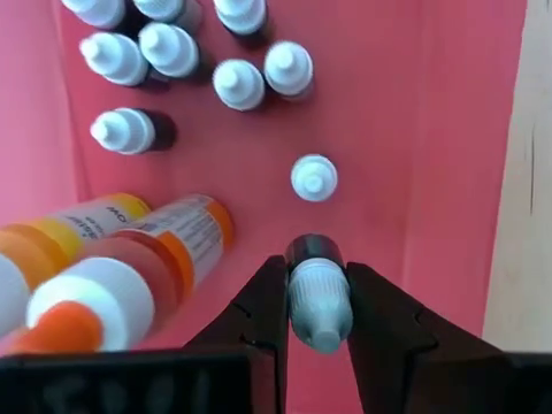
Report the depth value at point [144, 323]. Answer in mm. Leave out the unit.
106
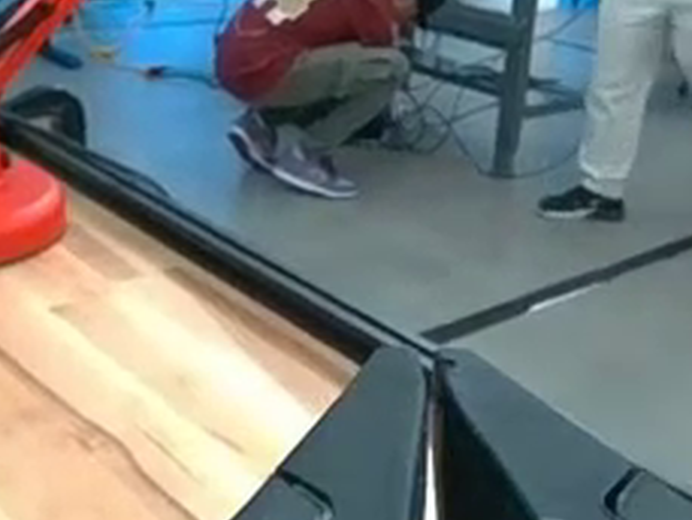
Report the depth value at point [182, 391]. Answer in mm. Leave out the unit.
459
